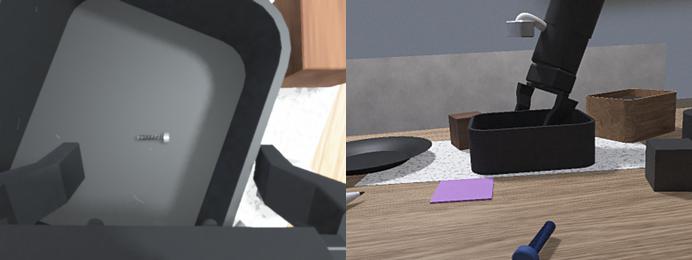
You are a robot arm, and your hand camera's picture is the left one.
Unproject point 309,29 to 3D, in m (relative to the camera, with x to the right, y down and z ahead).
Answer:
(0.074, -0.054, 0.123)

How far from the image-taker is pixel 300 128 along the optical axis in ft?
0.585

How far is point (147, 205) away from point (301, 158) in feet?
0.404

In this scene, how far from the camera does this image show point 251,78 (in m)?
0.159

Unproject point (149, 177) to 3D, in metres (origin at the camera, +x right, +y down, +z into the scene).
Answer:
(-0.017, 0.035, 0.173)

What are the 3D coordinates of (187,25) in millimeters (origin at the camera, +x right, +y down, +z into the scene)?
(11, -76, 172)

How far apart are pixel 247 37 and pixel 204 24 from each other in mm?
32

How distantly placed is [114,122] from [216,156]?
3.08 inches

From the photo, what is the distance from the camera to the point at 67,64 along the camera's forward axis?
173mm

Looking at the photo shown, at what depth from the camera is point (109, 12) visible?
0.174 meters

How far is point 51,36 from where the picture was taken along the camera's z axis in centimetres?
16.2

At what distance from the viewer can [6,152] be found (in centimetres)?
16.1

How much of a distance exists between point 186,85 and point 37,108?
107 millimetres

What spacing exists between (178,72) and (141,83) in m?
0.028

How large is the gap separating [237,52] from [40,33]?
13.2 cm

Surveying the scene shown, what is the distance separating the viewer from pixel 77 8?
17.4cm

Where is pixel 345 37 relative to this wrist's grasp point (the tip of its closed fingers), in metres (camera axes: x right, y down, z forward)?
(0.097, -0.069, -0.009)

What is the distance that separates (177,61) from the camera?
17.4 cm

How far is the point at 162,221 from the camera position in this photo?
0.565ft
